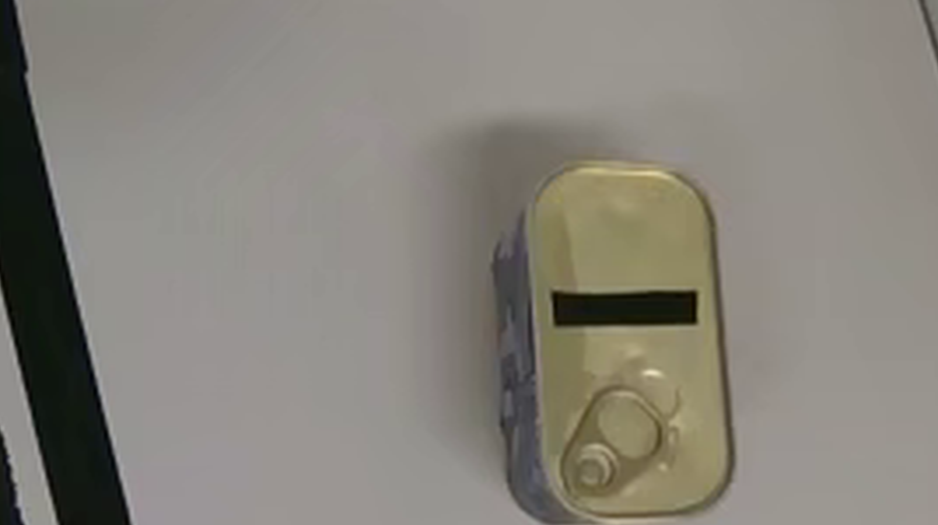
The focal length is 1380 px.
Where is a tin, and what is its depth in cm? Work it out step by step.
Position in the image: (635, 355)
Edges: (598, 161), (623, 521)
Size in the image = √((623 − 598)² + (521 − 161)²) = 361 px
Real size ≈ 10.0 cm
Distance from the camera = focal length × real size / size in the image = 1380 × 10.0 / 361 = 38.2 cm
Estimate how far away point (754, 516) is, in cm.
43.3
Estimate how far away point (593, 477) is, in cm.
36.9
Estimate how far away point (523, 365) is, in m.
0.385
